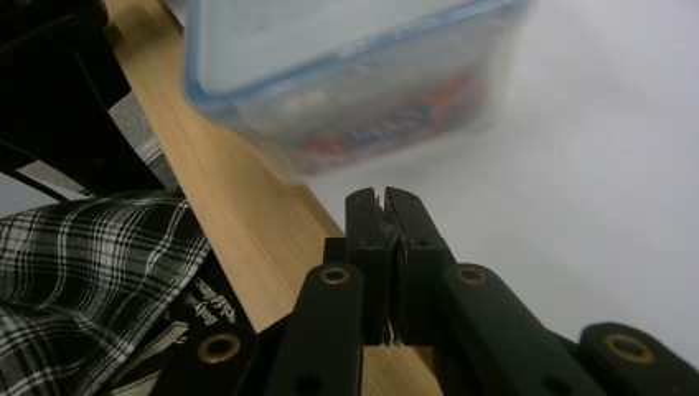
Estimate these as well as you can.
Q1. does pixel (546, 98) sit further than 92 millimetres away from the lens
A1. yes

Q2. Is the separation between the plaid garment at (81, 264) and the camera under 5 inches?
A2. no

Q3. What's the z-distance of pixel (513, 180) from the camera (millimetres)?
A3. 151 millimetres.

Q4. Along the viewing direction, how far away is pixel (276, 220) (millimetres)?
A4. Depth: 192 millimetres.

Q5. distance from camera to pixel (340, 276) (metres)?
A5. Estimated at 0.073 metres.

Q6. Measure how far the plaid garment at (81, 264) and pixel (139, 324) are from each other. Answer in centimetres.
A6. Best guess: 7.5 centimetres.

